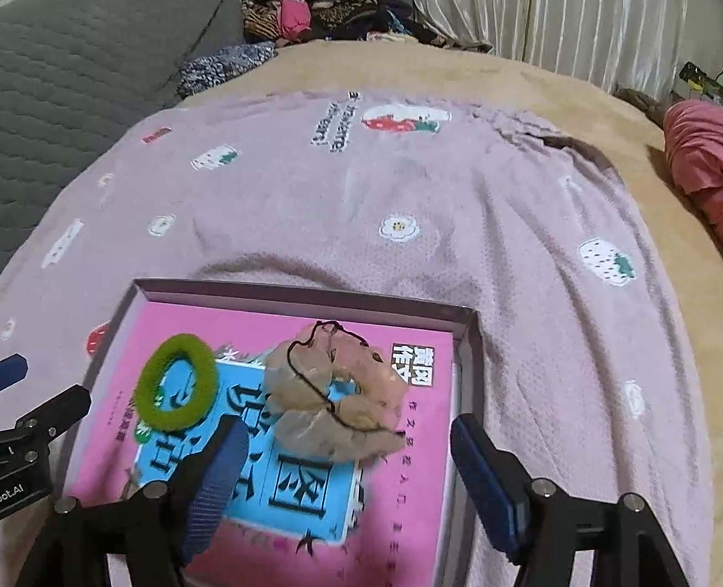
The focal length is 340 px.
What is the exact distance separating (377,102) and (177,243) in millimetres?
423

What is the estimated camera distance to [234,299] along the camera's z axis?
0.883ft

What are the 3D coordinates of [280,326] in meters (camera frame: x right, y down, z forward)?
(-0.064, 0.025, 0.264)

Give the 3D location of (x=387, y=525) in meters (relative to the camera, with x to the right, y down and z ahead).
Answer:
(0.017, 0.141, 0.173)

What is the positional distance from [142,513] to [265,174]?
39.5 cm

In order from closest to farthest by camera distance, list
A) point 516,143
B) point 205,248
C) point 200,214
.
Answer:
point 205,248 < point 200,214 < point 516,143

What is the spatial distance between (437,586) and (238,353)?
8.63 inches

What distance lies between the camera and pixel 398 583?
14.8cm

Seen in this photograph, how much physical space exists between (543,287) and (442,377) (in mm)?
130

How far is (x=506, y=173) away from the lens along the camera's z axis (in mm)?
383

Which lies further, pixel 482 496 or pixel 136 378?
pixel 136 378

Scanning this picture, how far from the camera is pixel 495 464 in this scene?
0.083 meters

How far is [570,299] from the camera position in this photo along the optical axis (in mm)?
266

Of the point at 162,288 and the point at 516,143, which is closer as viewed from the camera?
the point at 162,288

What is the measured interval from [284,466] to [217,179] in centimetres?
35.3

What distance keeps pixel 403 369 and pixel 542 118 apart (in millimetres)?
541

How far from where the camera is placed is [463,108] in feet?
1.761

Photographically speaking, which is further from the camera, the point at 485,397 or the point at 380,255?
the point at 380,255

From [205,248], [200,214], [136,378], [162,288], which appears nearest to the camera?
[136,378]

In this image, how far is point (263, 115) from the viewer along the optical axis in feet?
1.705

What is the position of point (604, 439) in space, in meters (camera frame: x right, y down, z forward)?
(0.184, 0.103, 0.190)

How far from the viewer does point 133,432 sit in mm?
210

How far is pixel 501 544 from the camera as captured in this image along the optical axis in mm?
62
